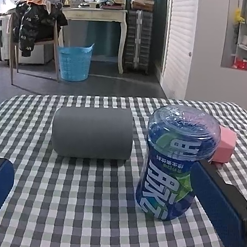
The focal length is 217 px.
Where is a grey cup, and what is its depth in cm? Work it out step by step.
Pixel: (92, 133)
Opposite edges: (52, 128), (133, 135)
Span in the image = sqrt((133 - 52)^2 + (135 - 128)^2) = 81 px
Real span: about 10.2 cm
Depth = focal length * real span / span in the image = 217 * 10.2 / 81 = 27.3 cm
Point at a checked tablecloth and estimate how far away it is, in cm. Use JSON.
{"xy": [82, 228], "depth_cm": 18.9}
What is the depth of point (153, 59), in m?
2.423
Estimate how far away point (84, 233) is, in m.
0.182
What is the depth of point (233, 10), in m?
1.037
